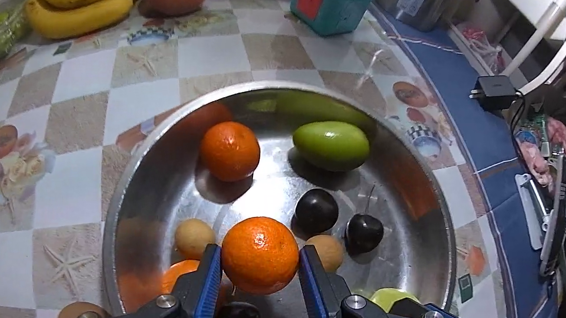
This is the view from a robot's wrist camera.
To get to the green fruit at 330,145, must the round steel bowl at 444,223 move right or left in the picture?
Left

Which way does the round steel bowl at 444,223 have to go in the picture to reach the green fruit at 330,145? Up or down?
Up

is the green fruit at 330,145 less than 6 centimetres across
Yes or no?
Yes

